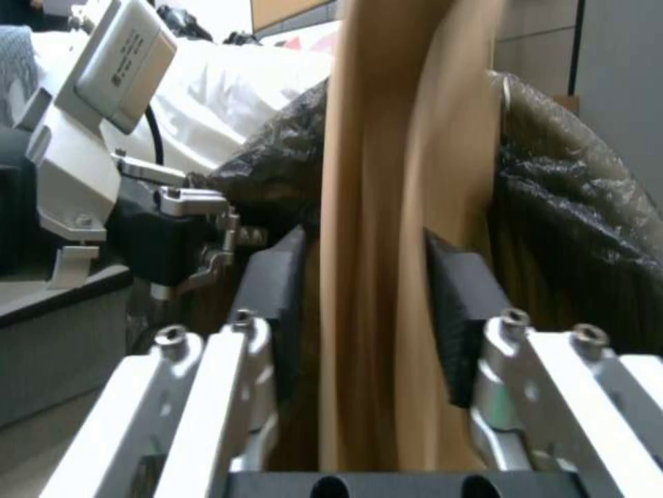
[INFO] viewer distance to pixel x=199, y=84: 70.0 cm
[INFO] distance camera to pixel x=48, y=342: 66.2 cm
[INFO] pixel x=315, y=63 vs pixel x=194, y=273 depth delta: 66.7 cm
[INFO] camera range to pixel x=28, y=468: 56.1 cm
[INFO] range pixel x=194, y=273 to pixel x=174, y=237: 2.5 cm
[INFO] sensor-to-pixel x=174, y=237 distance: 19.0 cm
